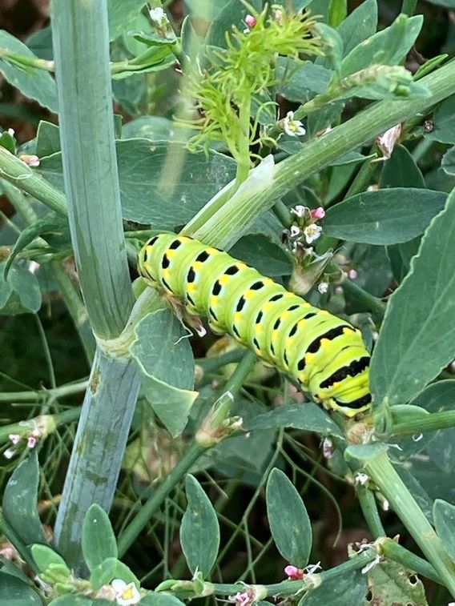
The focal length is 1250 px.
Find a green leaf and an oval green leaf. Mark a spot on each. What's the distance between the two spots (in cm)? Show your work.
Green leaf: at (152, 183), depth: about 19.9 cm
Oval green leaf: at (384, 214), depth: about 20.7 cm
Difference across the image: about 3.8 cm
Depth difference = 20.7 - 19.9 = 0.8 cm
Distance = sqrt(difference across the image^2 + depth difference^2) = sqrt(3.8^2 + 0.8^2) = 3.9 cm
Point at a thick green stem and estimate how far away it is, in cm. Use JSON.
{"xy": [97, 450], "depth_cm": 20.8}
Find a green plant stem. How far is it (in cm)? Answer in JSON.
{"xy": [305, 584], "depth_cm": 19.5}
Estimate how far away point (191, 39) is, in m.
0.200
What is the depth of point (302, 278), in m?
0.213
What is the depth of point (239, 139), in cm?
17.3
